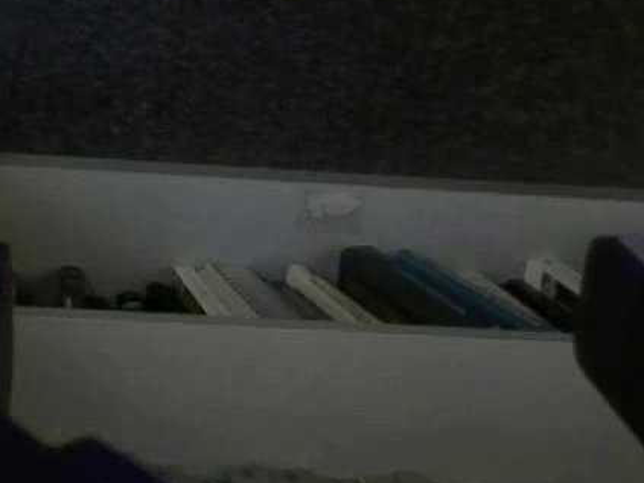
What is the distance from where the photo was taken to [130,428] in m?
0.83

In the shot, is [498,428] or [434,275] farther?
[434,275]

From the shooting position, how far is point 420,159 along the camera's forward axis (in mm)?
1334

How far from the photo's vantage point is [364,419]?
88.0 cm

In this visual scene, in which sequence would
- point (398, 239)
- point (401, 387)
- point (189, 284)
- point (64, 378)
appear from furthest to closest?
1. point (398, 239)
2. point (189, 284)
3. point (401, 387)
4. point (64, 378)

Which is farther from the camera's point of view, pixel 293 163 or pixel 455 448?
pixel 293 163

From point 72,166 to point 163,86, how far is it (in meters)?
0.15

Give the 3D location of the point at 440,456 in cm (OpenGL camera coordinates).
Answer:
(9.1, -17.3, -90.5)

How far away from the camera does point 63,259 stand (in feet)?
3.84

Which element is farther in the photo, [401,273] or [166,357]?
[401,273]

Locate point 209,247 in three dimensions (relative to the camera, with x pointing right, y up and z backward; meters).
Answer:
(-0.131, -0.007, -1.213)

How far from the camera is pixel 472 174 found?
1.36 metres

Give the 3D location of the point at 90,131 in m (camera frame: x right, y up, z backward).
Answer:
(-0.274, 0.130, -1.217)

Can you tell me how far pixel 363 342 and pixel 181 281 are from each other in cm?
35.6

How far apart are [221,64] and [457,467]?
0.55 meters

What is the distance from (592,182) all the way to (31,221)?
2.302 feet

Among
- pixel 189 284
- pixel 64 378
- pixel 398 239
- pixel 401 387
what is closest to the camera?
pixel 64 378

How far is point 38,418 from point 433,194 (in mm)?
611

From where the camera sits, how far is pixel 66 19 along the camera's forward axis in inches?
46.03

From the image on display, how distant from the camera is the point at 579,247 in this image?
1.33m

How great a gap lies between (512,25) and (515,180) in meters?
0.19

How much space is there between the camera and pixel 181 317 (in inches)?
32.58

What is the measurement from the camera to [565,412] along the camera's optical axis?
91.8 centimetres
